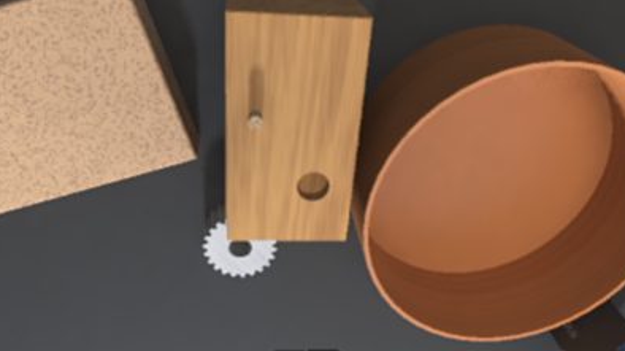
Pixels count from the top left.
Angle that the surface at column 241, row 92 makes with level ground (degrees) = 0
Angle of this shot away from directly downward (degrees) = 28
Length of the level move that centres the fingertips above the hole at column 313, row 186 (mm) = 13
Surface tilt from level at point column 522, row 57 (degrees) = 89
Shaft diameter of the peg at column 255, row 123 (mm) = 5
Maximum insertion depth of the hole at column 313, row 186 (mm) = 6
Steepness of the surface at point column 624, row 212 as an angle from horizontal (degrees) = 90
